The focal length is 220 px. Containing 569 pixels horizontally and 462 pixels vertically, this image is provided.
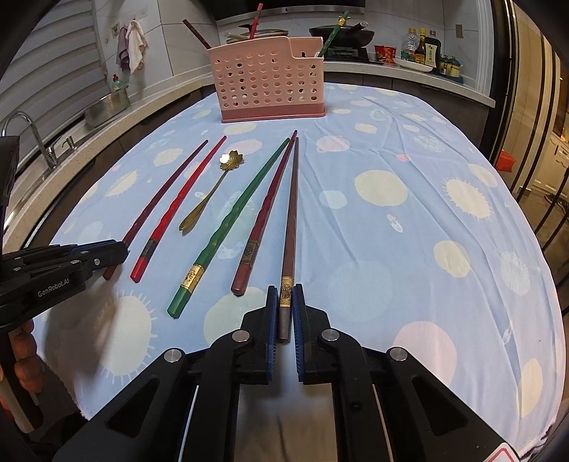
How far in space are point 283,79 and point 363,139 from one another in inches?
6.34

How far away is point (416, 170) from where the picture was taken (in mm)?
204

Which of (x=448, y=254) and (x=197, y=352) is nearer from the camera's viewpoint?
(x=197, y=352)

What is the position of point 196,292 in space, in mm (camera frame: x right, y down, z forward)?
(-59, 35, 134)

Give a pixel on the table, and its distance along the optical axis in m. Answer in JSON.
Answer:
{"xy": [409, 248], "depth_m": 0.141}

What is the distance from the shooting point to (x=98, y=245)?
0.13 metres

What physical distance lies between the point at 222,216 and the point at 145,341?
117 millimetres

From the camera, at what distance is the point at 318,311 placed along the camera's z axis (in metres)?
0.10

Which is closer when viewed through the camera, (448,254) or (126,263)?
(448,254)

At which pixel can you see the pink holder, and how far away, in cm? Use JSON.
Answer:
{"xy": [265, 82], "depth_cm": 28.5}

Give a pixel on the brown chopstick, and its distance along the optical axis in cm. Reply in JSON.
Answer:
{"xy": [291, 213], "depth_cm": 17.2}

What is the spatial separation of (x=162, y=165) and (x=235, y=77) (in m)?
0.18

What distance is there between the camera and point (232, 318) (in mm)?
121

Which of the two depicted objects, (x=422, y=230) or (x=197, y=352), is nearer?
(x=197, y=352)

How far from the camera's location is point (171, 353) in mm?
65

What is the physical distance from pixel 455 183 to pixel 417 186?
0.197 ft

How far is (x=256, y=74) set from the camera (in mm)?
275

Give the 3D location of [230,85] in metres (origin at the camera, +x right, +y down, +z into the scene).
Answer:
(-0.092, -0.255, 0.295)

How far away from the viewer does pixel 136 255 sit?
161 millimetres

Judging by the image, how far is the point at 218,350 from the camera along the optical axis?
0.07 metres
